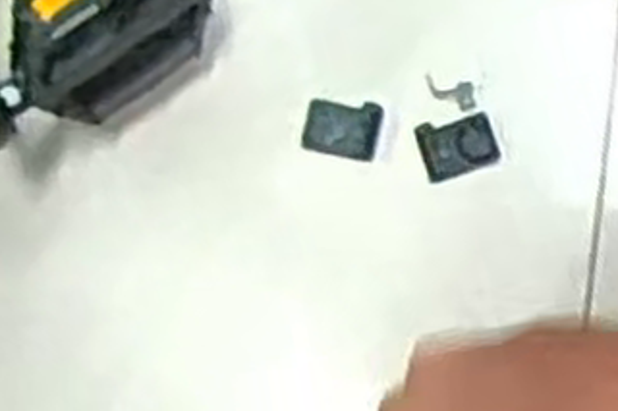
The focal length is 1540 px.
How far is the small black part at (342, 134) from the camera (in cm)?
73.2
